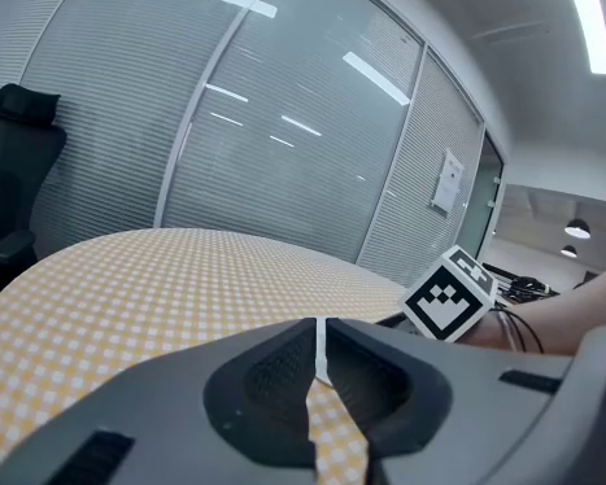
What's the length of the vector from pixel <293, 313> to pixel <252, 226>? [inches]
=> ~25.0 inches
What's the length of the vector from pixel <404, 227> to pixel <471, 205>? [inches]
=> ~65.8 inches
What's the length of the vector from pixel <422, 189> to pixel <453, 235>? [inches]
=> ~28.1 inches
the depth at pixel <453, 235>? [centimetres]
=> ~153.6 centimetres
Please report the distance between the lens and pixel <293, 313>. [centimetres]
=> ~34.0 centimetres
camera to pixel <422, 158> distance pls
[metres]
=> ~1.130 metres
